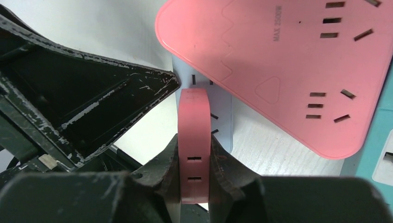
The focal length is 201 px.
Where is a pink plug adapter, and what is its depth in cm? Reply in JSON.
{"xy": [194, 130], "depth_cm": 10.2}
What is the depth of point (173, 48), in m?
0.11
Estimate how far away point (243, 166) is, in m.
0.09
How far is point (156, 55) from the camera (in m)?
0.19
